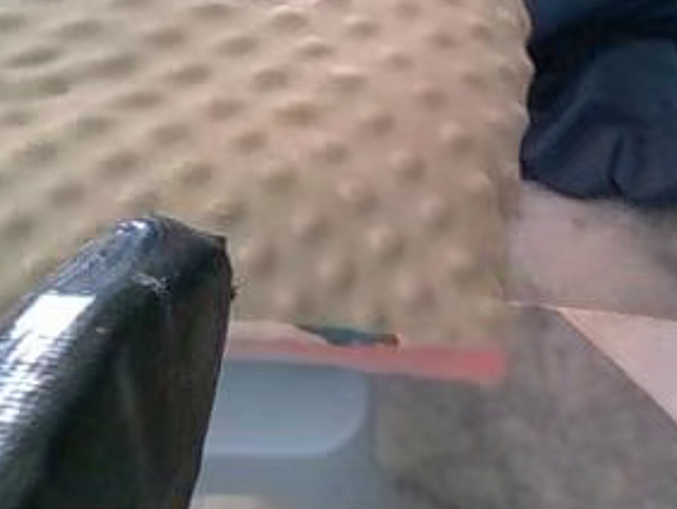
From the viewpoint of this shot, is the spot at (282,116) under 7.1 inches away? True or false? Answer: False
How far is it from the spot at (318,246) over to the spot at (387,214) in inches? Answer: 1.0
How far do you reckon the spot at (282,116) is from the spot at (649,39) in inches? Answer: 23.2
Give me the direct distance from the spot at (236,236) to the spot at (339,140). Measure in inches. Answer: 1.9
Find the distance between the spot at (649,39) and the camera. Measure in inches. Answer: 32.6
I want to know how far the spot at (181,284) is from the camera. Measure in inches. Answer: 3.5
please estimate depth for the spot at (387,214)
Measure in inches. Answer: 12.9
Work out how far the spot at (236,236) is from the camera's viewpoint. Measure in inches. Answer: 13.0
